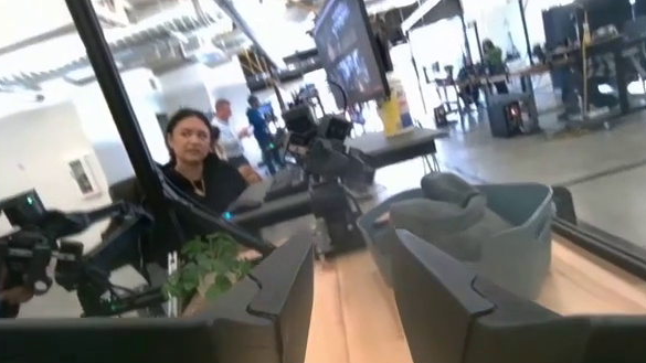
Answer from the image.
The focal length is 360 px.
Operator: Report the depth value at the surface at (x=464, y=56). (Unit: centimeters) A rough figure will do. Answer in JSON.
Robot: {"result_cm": 509}
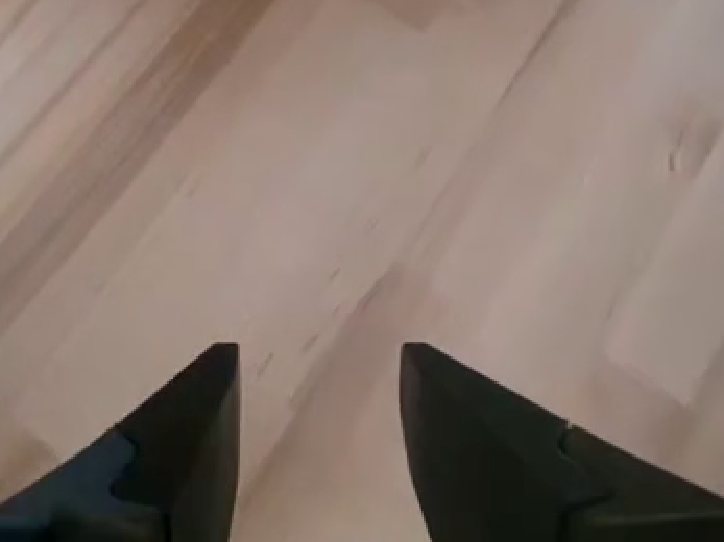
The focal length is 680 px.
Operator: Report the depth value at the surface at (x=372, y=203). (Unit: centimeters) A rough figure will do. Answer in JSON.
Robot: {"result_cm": 30}
